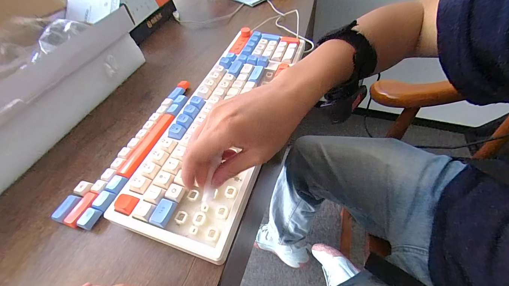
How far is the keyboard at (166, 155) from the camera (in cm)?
32.8
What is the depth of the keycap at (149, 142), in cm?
32.2
